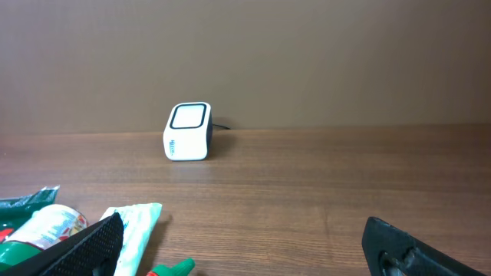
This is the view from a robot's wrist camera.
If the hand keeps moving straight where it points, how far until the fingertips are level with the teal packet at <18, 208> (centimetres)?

22.0

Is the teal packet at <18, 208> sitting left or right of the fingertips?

left

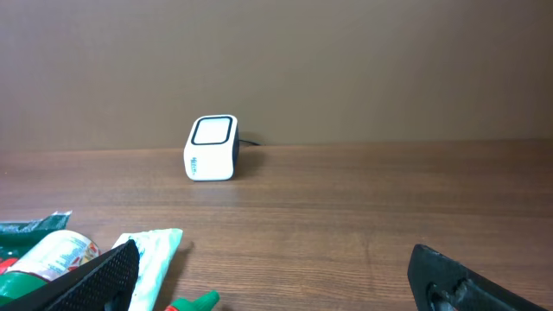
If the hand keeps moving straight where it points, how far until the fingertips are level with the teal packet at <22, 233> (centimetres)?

22.1

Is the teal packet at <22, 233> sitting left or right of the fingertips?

left

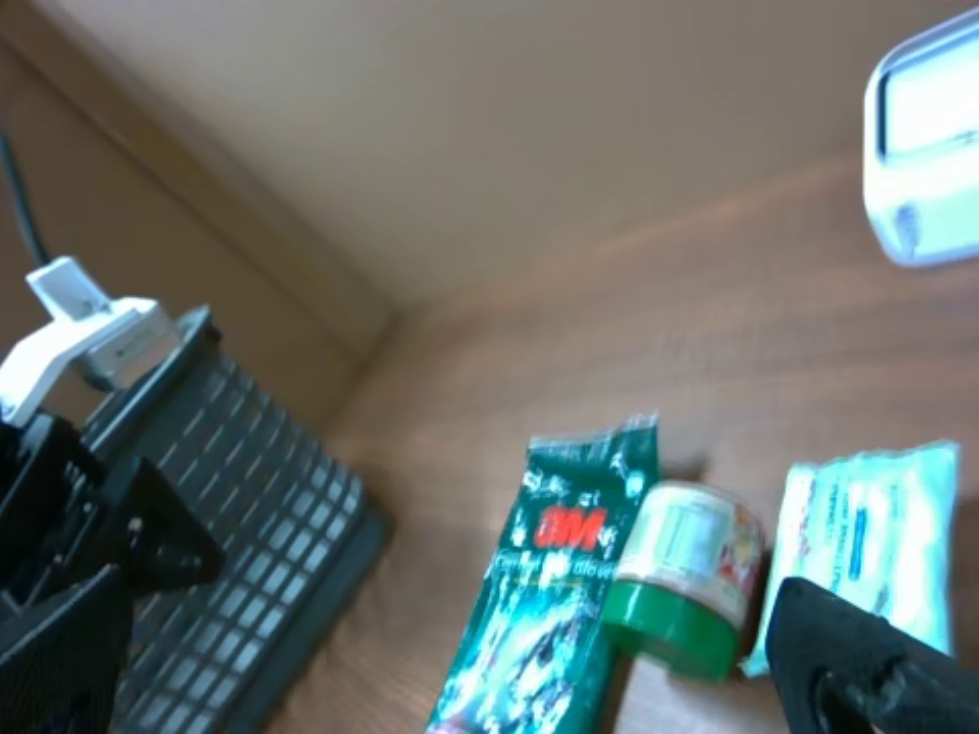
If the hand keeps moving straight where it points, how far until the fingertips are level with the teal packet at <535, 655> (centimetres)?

22.6

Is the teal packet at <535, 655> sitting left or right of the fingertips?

right

